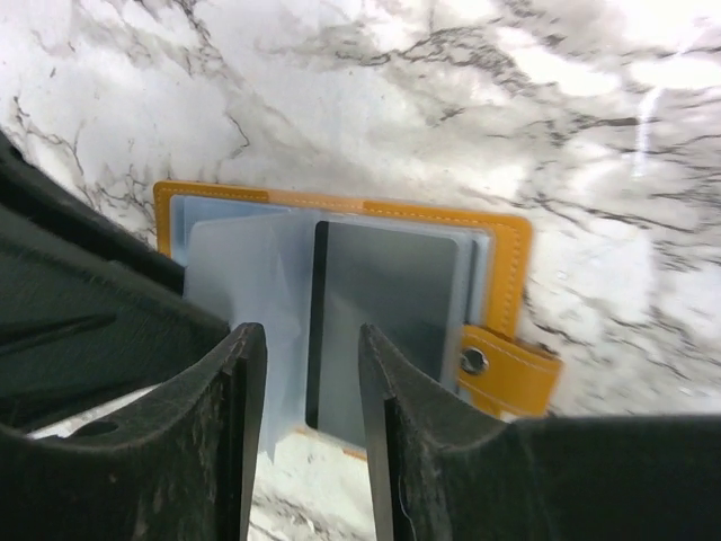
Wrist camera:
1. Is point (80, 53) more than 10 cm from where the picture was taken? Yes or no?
Yes.
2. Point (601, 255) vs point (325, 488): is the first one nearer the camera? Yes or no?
Yes.
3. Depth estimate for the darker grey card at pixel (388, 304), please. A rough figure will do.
18 cm.
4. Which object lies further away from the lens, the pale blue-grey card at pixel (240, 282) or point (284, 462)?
Point (284, 462).
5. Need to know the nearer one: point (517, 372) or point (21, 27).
Point (517, 372).
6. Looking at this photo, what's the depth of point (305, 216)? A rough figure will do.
18 cm.
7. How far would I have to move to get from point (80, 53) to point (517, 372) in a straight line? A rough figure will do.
24 cm.
